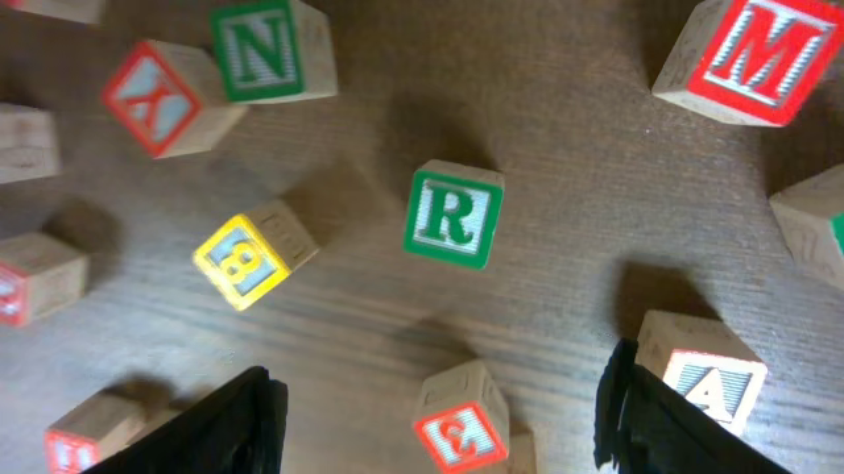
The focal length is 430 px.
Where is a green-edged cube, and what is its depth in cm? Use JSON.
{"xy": [458, 191], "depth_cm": 14.2}
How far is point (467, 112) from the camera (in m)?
0.164
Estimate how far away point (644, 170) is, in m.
0.159
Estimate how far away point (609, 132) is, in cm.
15.7
